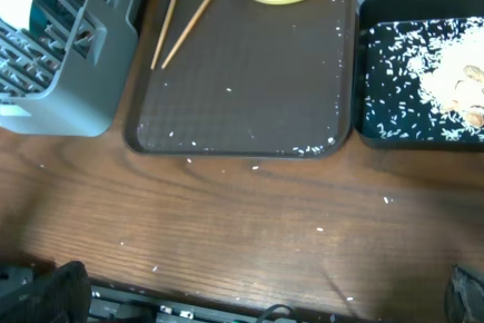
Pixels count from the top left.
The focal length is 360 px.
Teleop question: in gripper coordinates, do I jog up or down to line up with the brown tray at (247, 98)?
down
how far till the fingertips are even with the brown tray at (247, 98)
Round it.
38 centimetres
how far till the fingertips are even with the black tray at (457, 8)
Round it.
37 centimetres
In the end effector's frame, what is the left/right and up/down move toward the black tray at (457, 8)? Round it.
right: 22 centimetres; up: 6 centimetres
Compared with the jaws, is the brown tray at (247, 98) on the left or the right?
left
